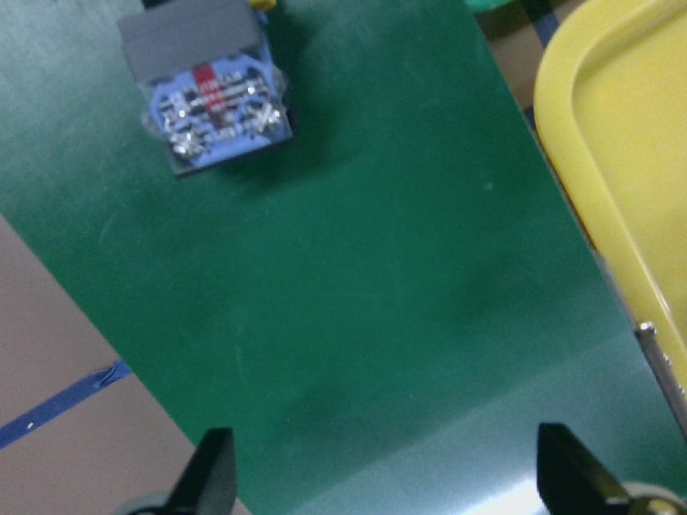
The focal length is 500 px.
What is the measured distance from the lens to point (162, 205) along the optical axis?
15.4 centimetres

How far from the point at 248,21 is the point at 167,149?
0.035 meters

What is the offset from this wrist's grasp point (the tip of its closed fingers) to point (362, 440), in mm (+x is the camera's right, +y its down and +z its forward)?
(-6, 8, 18)

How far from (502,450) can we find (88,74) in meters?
0.183

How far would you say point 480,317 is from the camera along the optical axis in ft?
0.545

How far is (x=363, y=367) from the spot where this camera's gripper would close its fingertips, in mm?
23

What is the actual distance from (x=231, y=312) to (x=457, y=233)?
0.078 meters

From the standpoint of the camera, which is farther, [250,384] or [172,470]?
[172,470]

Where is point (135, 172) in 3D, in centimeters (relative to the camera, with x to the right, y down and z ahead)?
(-6.3, -2.6, 15.1)

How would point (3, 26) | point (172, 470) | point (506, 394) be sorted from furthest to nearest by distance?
point (172, 470) → point (506, 394) → point (3, 26)

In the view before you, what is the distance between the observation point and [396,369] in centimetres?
17.1

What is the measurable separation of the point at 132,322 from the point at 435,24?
131 millimetres

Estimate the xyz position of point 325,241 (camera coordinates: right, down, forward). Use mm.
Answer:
(-6, -5, 158)

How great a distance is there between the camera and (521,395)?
0.174 metres

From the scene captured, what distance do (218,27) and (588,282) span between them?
13.3 centimetres

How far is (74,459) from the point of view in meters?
0.260

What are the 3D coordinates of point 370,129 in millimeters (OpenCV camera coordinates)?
(7, -38, 149)

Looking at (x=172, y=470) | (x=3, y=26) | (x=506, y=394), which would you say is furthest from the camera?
(x=172, y=470)

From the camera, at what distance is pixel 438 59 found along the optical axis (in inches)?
5.64

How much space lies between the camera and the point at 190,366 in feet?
0.553

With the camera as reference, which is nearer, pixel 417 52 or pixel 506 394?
pixel 417 52

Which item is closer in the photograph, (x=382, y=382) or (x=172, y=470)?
(x=382, y=382)

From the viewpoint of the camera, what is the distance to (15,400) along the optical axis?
251 mm

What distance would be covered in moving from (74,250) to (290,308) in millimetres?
70

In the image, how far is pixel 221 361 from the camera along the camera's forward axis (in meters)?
0.168

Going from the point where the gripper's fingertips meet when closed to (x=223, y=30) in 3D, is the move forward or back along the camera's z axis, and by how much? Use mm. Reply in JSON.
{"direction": "back", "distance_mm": 49}

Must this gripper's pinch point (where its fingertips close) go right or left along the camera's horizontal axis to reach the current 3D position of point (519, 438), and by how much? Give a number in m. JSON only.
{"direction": "right", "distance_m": 0.050}
